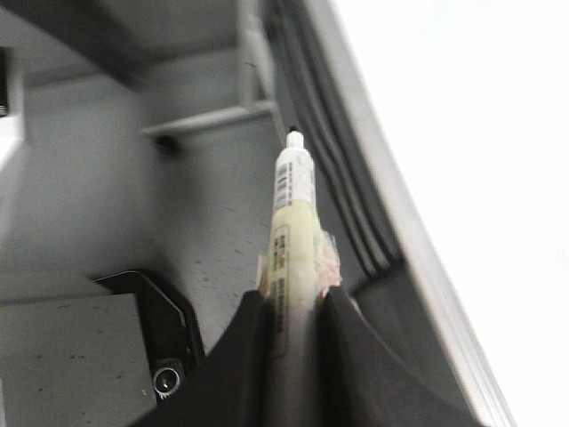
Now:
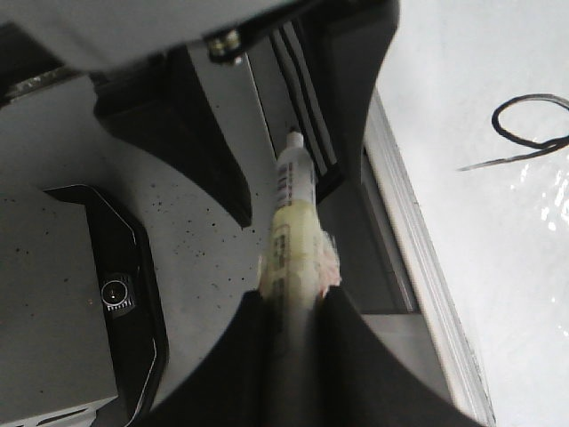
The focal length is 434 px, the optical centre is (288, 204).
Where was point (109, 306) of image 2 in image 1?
[162, 395]
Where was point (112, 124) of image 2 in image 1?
moved
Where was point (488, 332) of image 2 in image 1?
out of view
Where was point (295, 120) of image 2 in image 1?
[334, 213]
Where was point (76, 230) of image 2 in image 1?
[128, 322]
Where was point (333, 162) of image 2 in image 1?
[378, 263]
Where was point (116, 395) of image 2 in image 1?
out of view
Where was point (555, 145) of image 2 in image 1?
out of view
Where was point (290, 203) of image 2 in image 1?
moved
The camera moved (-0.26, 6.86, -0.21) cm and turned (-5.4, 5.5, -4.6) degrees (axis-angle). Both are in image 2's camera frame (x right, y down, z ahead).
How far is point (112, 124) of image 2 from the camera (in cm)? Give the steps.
In image 1: it moved, so can't triangulate
Depth by eye ≈ 11.4 cm
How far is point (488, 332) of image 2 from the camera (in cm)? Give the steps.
In image 1: out of view, so can't triangulate
Depth by eye ≈ 25.3 cm
